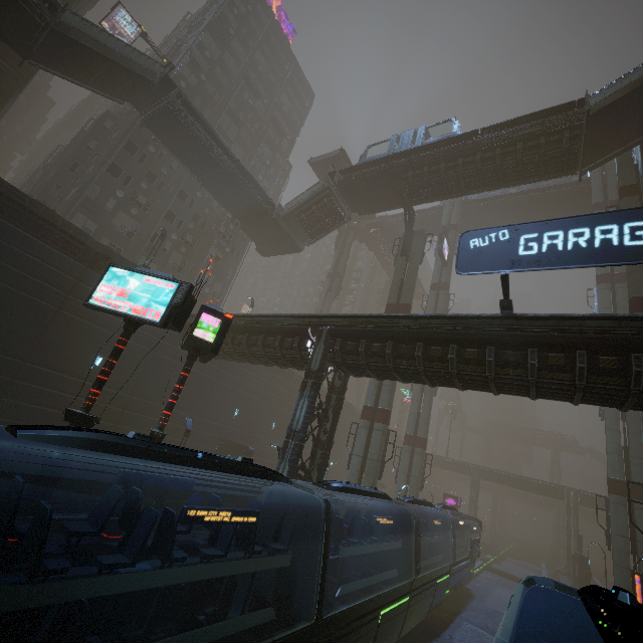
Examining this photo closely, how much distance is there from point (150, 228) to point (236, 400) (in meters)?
19.1

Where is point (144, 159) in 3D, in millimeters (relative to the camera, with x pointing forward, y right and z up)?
(31422, -17331, 15858)

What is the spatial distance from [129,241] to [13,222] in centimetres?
1548

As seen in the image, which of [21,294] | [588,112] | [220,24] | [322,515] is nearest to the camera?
[322,515]

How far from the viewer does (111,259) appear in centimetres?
2048

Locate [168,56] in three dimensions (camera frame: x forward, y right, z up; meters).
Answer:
(36.59, -17.44, 30.13)

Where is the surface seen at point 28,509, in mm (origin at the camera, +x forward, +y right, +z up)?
(7828, -7131, -4587)

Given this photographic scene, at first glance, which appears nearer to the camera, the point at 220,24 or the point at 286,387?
the point at 286,387

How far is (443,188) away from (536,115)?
7097 mm

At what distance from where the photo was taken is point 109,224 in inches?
1135

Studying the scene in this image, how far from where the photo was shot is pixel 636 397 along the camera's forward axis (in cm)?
1005

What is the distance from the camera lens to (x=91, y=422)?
28.8 feet

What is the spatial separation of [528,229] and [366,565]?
15841 millimetres

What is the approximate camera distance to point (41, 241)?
17.6 m

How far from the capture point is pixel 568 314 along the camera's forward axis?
414 inches

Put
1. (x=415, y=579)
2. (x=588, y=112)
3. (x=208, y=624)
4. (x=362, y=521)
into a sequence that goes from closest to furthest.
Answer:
1. (x=208, y=624)
2. (x=362, y=521)
3. (x=415, y=579)
4. (x=588, y=112)

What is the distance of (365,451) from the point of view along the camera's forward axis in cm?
2286

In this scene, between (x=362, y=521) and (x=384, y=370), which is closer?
(x=362, y=521)

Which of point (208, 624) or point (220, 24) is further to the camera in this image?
point (220, 24)

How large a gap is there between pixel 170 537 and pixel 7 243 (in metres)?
18.9

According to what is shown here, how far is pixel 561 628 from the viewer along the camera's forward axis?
17.2 feet

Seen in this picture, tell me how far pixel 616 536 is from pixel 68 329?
37.8m

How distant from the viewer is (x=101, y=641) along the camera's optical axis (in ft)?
20.7
